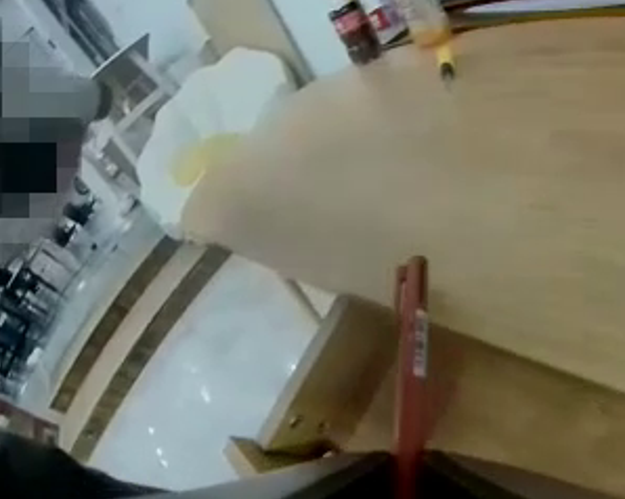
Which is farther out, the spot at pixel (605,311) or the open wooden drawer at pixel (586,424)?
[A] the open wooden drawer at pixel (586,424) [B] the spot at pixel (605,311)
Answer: A
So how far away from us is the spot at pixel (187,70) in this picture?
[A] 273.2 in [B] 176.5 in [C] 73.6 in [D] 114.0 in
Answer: C
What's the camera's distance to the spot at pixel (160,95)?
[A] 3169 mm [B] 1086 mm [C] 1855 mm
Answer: C
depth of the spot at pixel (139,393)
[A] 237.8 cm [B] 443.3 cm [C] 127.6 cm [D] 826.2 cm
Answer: C
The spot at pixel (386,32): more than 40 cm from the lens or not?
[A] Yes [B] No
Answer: A
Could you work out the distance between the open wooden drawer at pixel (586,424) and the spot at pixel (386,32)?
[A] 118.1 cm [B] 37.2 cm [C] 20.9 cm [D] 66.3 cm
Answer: A
